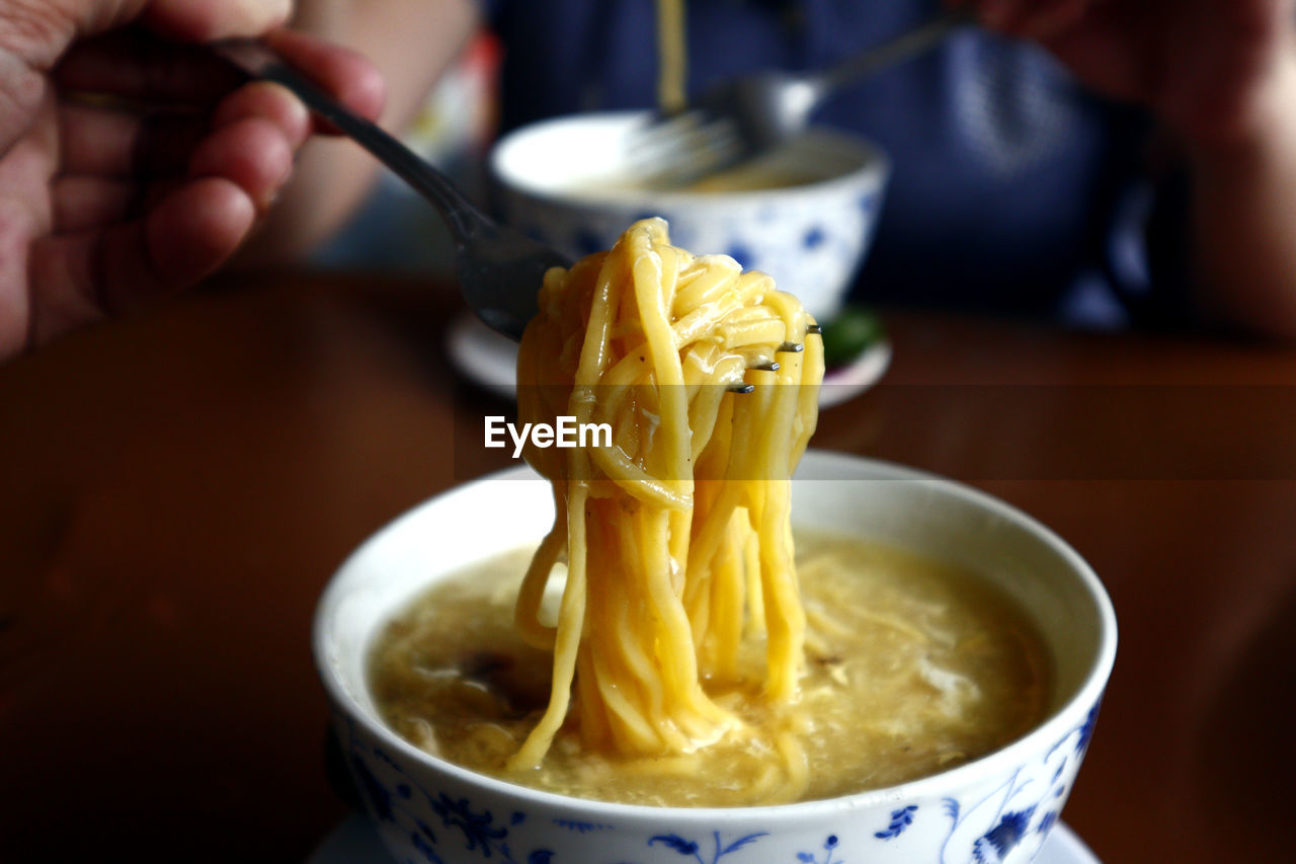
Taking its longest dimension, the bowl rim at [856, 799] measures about 13.5 cm.
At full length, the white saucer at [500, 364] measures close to 14.2 cm.
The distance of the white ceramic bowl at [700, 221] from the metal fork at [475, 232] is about 18.5 cm.
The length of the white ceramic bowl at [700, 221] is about 12.7 cm.
